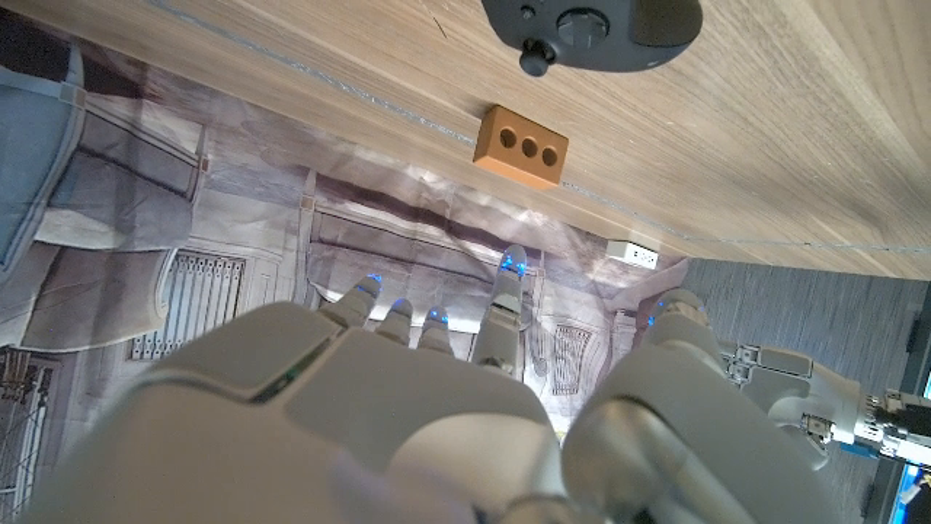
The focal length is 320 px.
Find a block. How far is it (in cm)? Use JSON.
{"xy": [520, 143], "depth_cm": 35.7}
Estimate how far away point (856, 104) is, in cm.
21.6
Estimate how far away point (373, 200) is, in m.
0.642
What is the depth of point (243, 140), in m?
0.571
